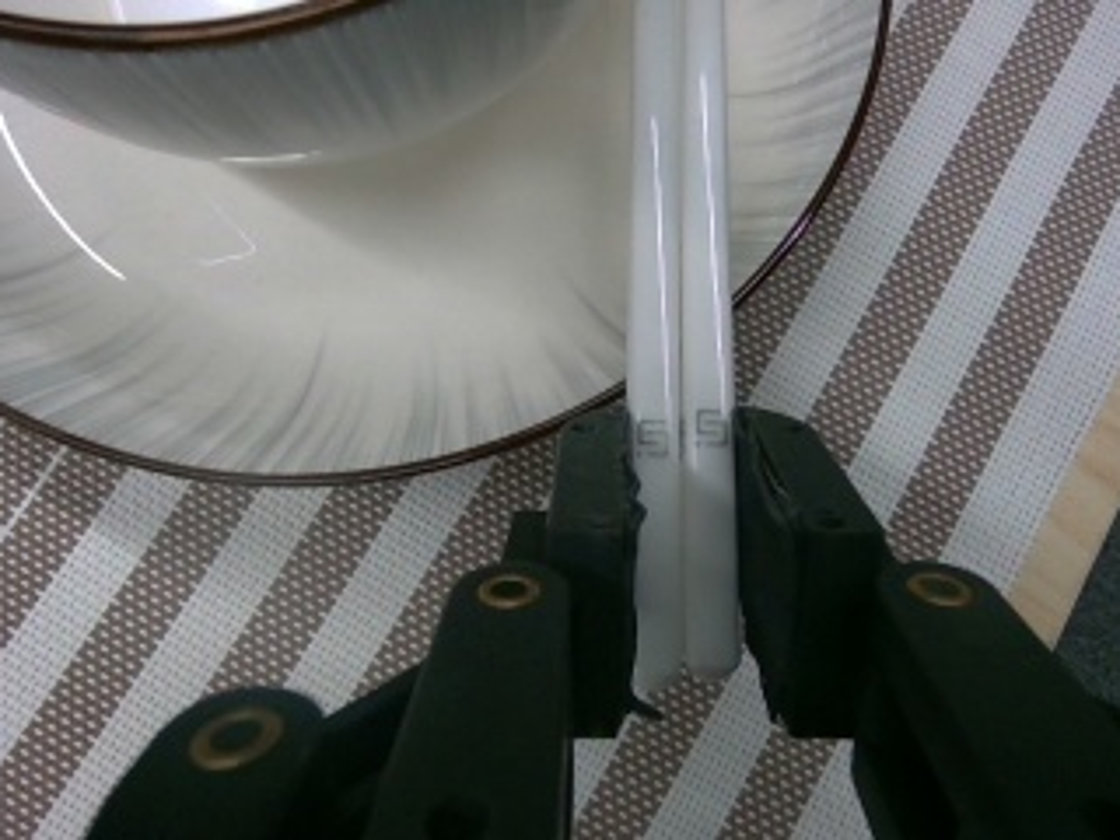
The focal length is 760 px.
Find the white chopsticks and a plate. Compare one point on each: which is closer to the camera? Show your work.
White chopsticks: pixel (680, 229), depth ≈ 9.3 cm
Plate: pixel (404, 334), depth ≈ 13.3 cm
Comparison: 9.3 < 13.3
Closer: white chopsticks
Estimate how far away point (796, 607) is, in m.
0.074
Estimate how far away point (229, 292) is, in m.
0.133
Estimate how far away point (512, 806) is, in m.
0.048
